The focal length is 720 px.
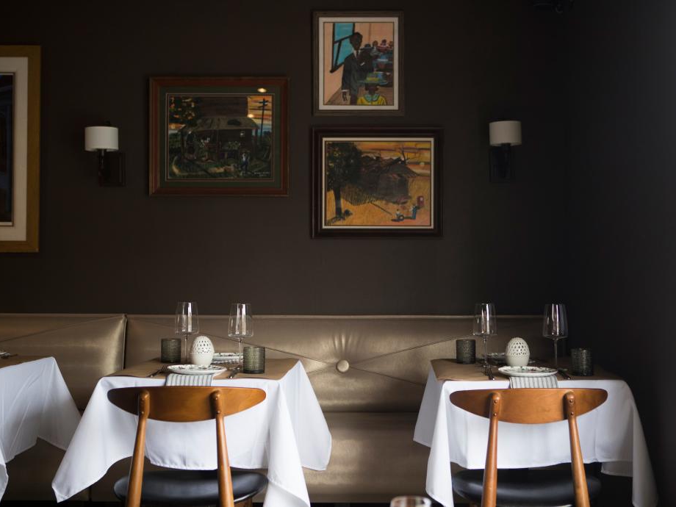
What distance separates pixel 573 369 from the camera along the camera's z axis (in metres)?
2.93

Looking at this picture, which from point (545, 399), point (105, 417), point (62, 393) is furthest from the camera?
point (62, 393)

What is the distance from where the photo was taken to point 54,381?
132 inches

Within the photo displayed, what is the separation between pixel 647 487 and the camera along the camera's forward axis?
267cm

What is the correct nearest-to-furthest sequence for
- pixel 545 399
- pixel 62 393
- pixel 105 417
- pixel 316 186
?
pixel 545 399, pixel 105 417, pixel 62 393, pixel 316 186

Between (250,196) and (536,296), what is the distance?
1.76 meters

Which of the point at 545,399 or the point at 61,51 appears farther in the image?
the point at 61,51

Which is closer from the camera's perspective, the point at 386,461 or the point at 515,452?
the point at 515,452

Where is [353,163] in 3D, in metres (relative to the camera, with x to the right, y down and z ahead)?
(0.09, -0.52, 4.20)

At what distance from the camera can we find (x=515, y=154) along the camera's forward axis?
4.22 metres

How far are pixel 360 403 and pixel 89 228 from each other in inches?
74.0

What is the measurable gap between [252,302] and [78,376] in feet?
3.40

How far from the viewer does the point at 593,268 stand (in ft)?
12.2

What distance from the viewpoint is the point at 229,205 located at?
4.23 meters

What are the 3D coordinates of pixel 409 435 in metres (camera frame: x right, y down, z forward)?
(0.35, 0.88, 3.48)

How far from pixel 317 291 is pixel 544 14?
2090 millimetres

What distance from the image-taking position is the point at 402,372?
3.99m

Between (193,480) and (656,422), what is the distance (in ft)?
6.10

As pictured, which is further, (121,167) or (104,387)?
(121,167)

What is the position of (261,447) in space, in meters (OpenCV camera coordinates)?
(-0.28, 0.71, 2.65)

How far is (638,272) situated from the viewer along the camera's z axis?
10.4 ft

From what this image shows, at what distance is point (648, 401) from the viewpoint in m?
3.03

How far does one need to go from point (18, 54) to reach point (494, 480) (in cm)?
360
